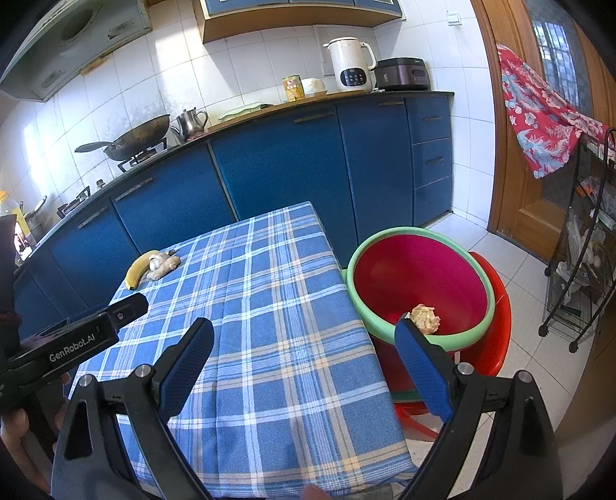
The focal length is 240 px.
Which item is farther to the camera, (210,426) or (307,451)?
(210,426)

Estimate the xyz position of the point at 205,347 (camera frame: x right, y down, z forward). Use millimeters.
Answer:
(-47, 43, 98)

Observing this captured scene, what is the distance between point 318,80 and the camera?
0.892 meters

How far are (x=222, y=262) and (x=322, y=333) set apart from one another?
0.888 feet

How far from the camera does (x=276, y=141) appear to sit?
72.4cm

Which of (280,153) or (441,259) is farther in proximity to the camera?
(280,153)

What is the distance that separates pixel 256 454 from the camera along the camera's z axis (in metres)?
0.161

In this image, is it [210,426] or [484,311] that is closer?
[210,426]

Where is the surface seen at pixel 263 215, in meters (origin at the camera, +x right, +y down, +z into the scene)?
(-0.108, -0.098, 0.586)

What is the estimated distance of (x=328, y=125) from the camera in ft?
2.526

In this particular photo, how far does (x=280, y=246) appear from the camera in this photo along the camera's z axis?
440mm

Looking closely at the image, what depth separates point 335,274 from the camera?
347 millimetres

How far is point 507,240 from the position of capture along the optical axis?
3.262 ft

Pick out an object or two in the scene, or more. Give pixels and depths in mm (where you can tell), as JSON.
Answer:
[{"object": "banana", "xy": [138, 269], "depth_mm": 488}, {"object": "red stool", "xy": [497, 331], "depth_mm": 260}, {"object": "crumpled paper ball", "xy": [424, 318], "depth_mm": 442}, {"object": "wooden door", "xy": [513, 186]}, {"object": "black wire rack", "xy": [581, 265]}]

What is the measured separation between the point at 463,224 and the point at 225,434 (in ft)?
4.992

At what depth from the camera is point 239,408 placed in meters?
0.207

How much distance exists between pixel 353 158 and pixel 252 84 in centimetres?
70.8

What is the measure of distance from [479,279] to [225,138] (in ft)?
2.495
